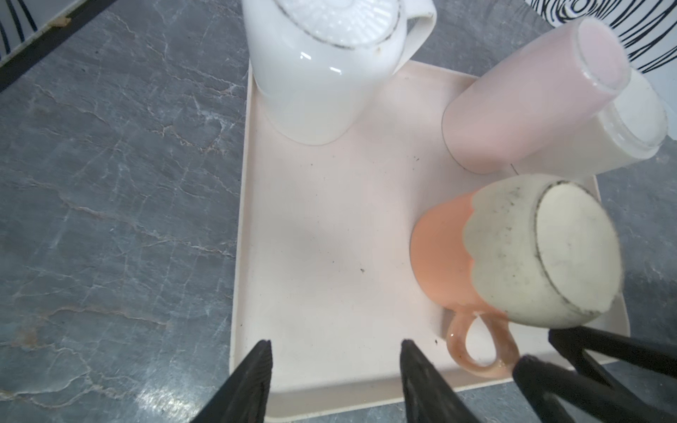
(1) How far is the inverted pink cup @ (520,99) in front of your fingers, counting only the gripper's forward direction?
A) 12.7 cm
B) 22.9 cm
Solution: A
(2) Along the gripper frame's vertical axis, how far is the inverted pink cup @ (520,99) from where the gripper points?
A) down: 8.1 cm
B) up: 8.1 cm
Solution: B
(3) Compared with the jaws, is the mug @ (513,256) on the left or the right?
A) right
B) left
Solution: A
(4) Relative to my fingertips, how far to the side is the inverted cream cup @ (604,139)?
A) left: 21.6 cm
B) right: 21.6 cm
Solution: B
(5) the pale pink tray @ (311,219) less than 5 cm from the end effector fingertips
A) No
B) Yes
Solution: A
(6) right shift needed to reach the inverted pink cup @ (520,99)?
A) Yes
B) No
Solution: A
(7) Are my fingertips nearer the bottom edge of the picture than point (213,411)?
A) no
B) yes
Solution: A
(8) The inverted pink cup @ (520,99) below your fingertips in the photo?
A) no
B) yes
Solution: A
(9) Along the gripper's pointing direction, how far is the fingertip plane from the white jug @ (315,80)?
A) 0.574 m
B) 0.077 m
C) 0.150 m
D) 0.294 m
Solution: B
